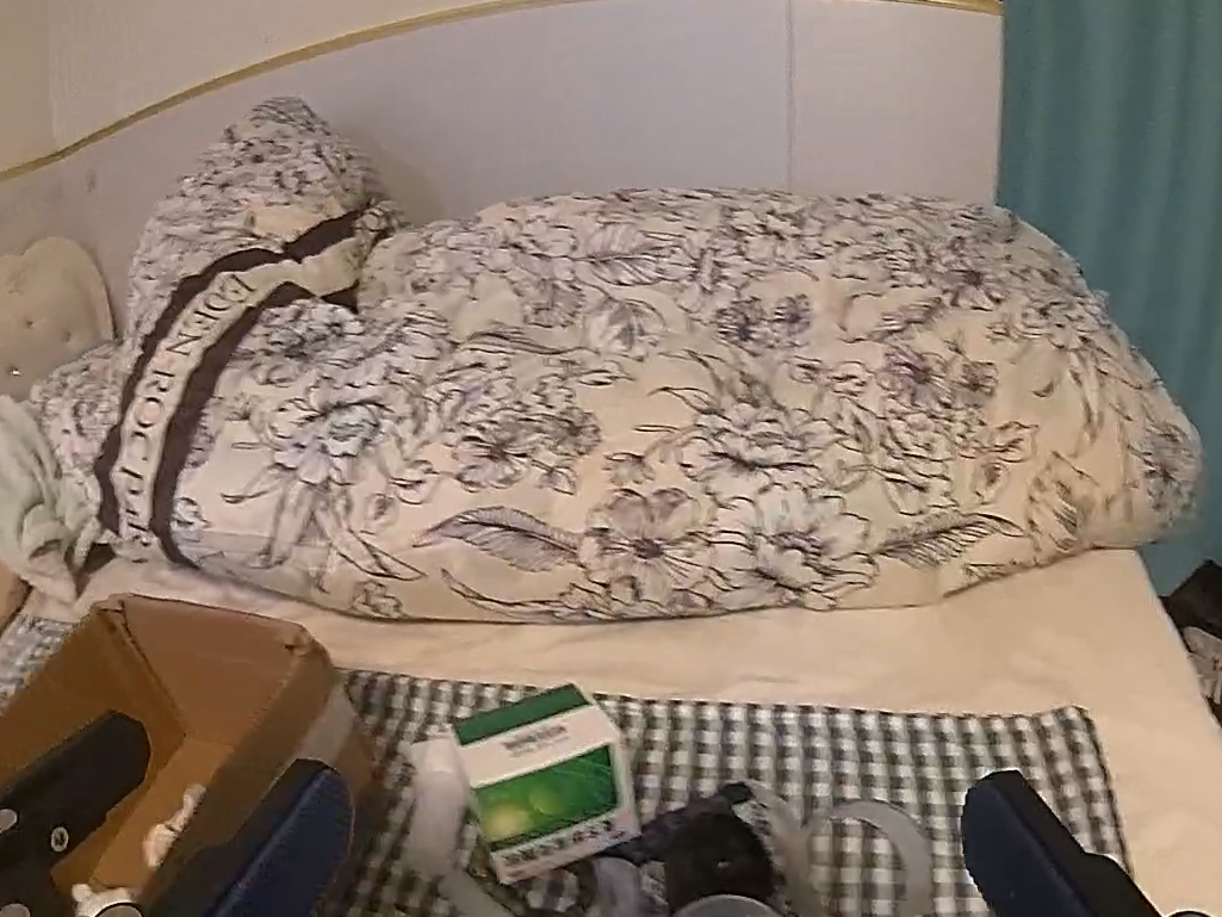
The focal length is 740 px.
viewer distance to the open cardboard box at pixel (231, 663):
43.5 cm
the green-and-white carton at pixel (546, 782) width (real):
8.9 cm
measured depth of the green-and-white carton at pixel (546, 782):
38.9 cm
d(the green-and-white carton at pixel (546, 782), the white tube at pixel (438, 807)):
10.2 cm
